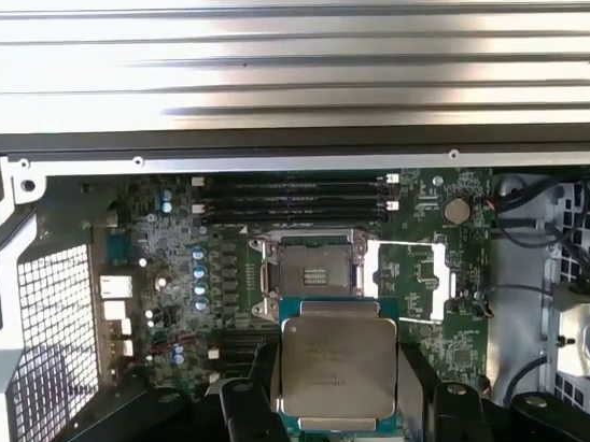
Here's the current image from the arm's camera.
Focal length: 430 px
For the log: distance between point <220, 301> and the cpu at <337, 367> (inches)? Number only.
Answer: 8.1
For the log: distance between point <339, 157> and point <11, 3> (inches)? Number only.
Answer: 13.0
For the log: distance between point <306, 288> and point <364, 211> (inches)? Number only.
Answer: 3.1
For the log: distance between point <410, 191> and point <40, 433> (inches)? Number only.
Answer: 11.5
